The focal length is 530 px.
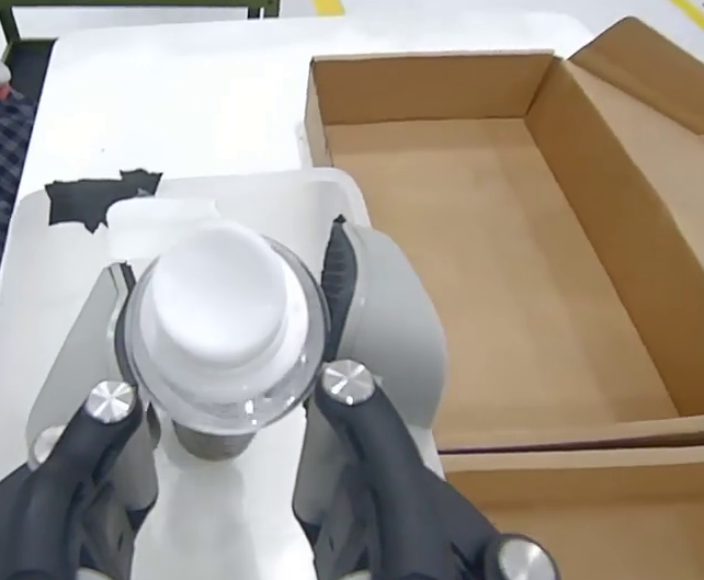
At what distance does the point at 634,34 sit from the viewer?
0.464 meters

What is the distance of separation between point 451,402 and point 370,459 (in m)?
0.274

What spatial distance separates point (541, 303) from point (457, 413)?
11.2 cm

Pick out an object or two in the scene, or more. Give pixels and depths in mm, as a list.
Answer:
- bin (265, 192): 305 mm

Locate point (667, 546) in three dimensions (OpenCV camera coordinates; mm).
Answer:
(172, 142, 319)

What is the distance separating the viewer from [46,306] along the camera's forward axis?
1.066 feet

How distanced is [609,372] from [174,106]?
1.363 ft

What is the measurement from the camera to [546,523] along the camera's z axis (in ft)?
1.032

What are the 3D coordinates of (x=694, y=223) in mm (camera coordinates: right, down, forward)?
(223, -44, 381)

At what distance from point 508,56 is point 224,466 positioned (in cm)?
39.6

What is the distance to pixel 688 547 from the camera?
32.1 cm

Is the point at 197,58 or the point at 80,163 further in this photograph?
the point at 197,58

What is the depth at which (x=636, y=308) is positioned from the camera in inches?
15.60

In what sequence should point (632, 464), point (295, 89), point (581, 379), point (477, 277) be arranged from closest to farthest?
point (632, 464)
point (581, 379)
point (477, 277)
point (295, 89)

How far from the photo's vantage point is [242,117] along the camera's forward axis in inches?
18.67

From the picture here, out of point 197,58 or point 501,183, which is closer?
point 501,183

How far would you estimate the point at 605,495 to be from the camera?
1.014 ft

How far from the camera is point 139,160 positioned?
0.428 metres
